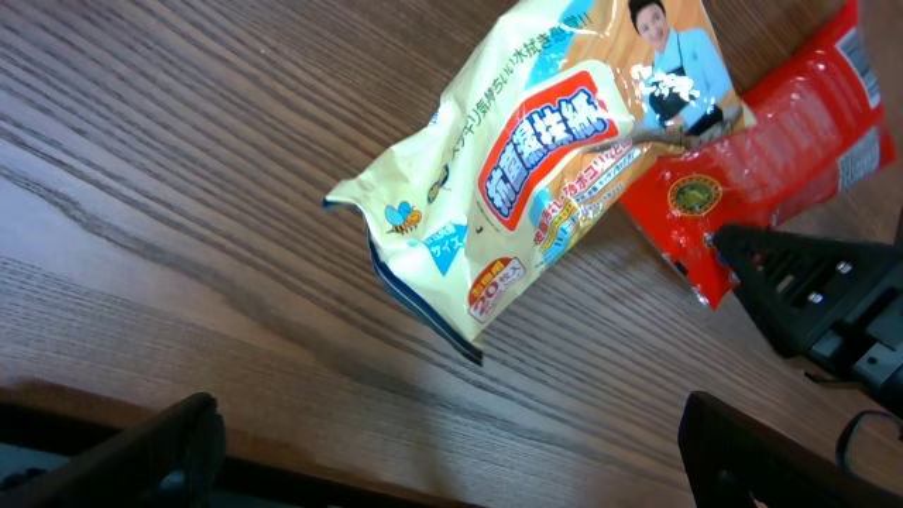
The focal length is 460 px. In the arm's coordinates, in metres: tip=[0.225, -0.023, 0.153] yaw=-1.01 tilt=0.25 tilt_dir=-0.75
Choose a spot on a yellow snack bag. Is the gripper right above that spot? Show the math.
Yellow snack bag: pixel (590, 89)
Spot straight below the gripper: (385, 226)
Offset right in the picture ≈ 0.097 m
Offset up in the picture ≈ 0.059 m
Picture right, in the arm's axes = (cos(yaw), sin(yaw)) = (cos(-1.01), sin(-1.01)) = (0.532, -0.847)
Picture up, in the arm's axes = (-sin(yaw), cos(yaw)) = (0.847, 0.532)
Move = offset right × picture right + offset up × picture up = 0.097 × (0.532, -0.847) + 0.059 × (0.847, 0.532) = (0.102, -0.051) m
Goal = tip + move = (0.225, -0.023) + (0.102, -0.051) = (0.327, -0.074) m
Length of the move = √(0.102² + (-0.051)²) = 0.114 m
Lined up (within 0.02 m)? 0.114 ≥ 0.02, so no
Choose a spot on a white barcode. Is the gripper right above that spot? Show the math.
White barcode: pixel (851, 48)
Spot straight below the gripper: (385, 226)
Offset right in the picture ≈ 0.259 m
Offset up in the picture ≈ 0.080 m
Picture right, in the arm's axes = (cos(yaw), sin(yaw)) = (cos(-1.01), sin(-1.01)) = (0.532, -0.847)
Picture up, in the arm's axes = (-sin(yaw), cos(yaw)) = (0.847, 0.532)
Move = offset right × picture right + offset up × picture up = 0.259 × (0.532, -0.847) + 0.080 × (0.847, 0.532) = (0.206, -0.177) m
Goal = tip + move = (0.225, -0.023) + (0.206, -0.177) = (0.431, -0.200) m
Length of the move = √(0.206² + (-0.177)²) = 0.272 m
Lined up (within 0.02 m)? 0.272 ≥ 0.02, so no
